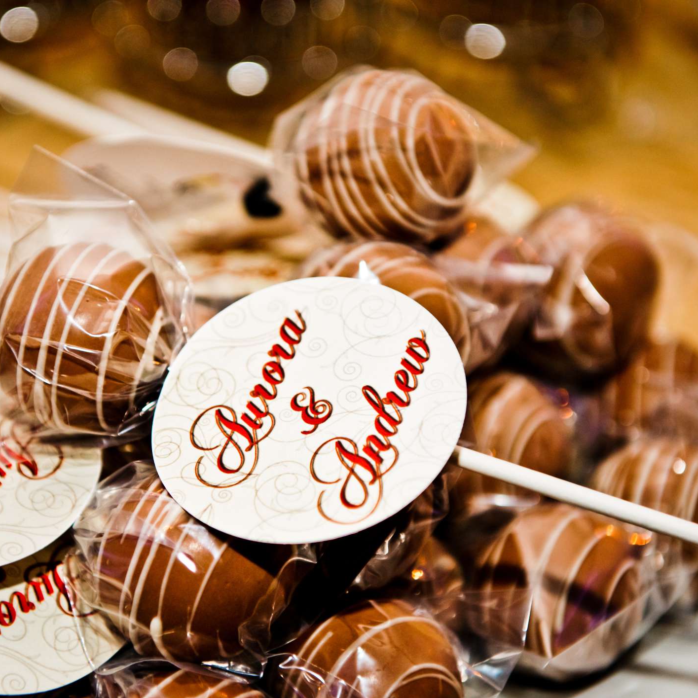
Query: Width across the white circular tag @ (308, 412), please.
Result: 0.050 metres
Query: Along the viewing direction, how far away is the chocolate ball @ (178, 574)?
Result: 0.179 metres
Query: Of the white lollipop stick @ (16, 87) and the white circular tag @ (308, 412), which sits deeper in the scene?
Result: The white lollipop stick
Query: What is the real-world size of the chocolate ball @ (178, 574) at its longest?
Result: 0.033 metres
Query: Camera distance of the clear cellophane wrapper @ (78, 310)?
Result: 0.186 metres
